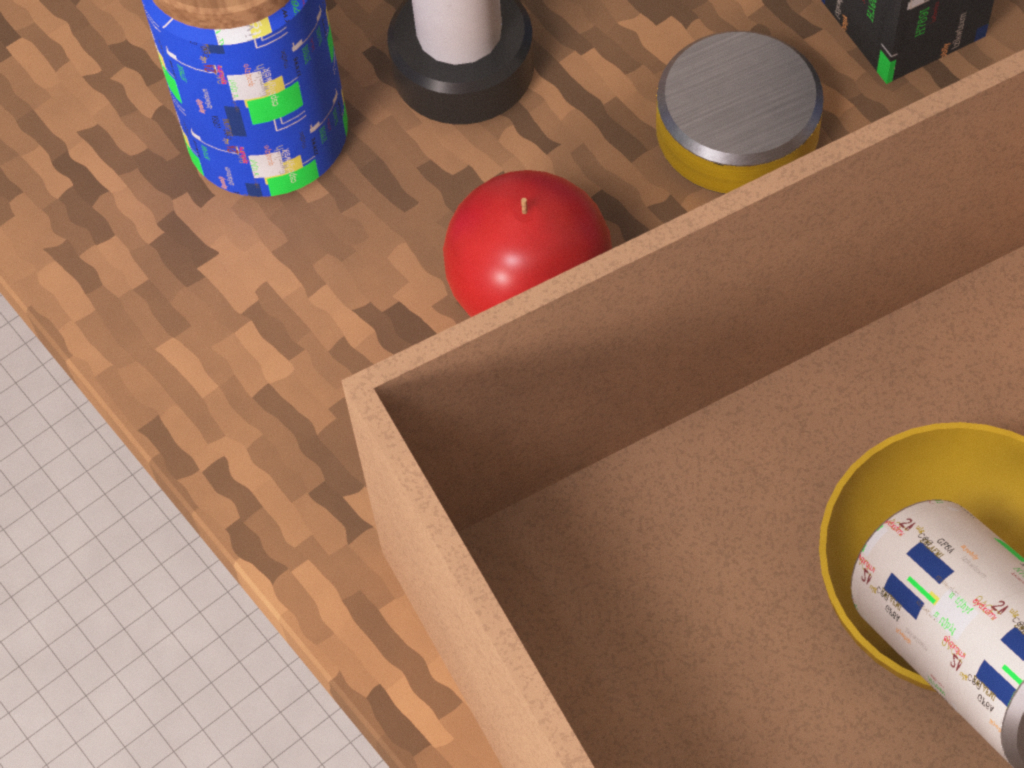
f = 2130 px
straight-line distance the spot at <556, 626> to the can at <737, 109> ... 28.5 cm
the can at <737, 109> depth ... 108.2 cm
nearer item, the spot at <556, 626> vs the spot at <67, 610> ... the spot at <556, 626>
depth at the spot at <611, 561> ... 100.0 cm
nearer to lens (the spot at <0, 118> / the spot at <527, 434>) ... the spot at <527, 434>
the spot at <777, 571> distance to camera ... 99.4 cm
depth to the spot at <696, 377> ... 100.5 cm
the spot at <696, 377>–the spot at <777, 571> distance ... 9.8 cm
